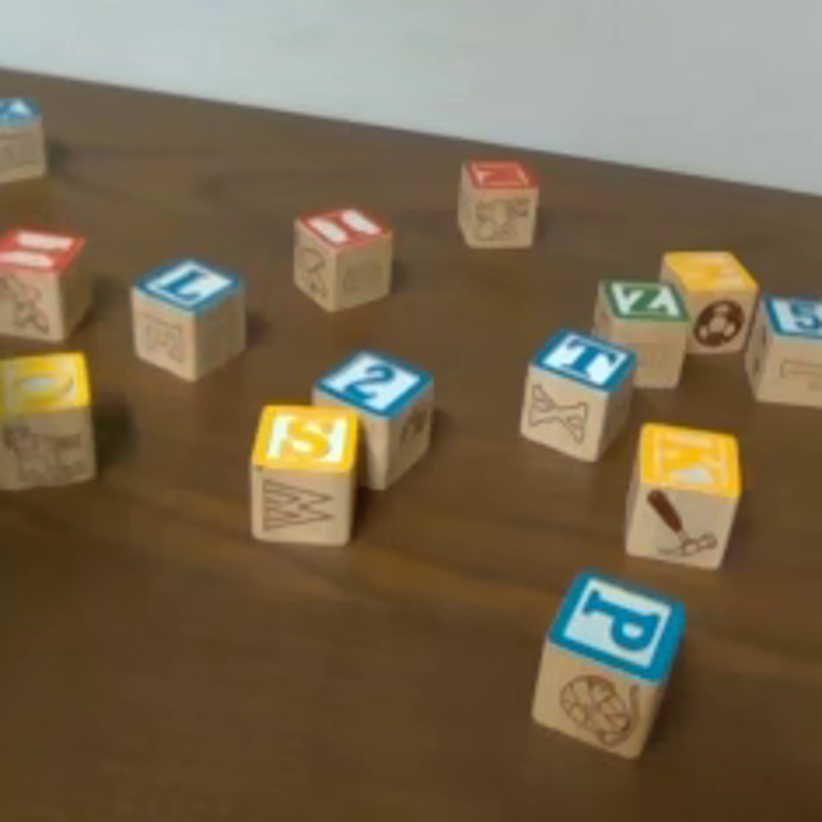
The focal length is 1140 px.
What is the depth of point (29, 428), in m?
0.348
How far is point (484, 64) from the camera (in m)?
0.604
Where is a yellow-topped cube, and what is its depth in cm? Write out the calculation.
Location: (36, 386)
Edges: (35, 355), (48, 483)
Apparent size = √((48 - 35)² + (483 - 355)²) = 129 px
Real size ≈ 4.1 cm
Depth = focal length · real size / apparent size = 1140 · 4.1 / 129 = 36.2 cm
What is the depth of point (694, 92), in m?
0.590
